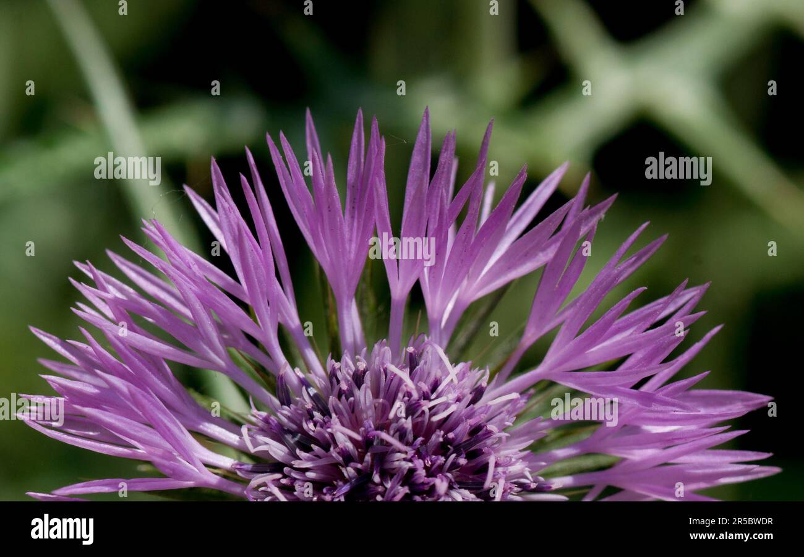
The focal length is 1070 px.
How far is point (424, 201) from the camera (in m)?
0.069
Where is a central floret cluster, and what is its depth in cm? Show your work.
Pixel: (390, 433)
Edge pixels: (245, 435), (532, 439)
Span in pixels = sqrt((532 - 245)^2 + (439 - 435)^2) = 287 px
True span ≈ 1.9 cm
Distance from the camera = focal length * true span / span in pixels = 1070 * 1.9 / 287 = 7.1 cm
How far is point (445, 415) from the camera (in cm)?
7.0
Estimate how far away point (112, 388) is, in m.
0.065
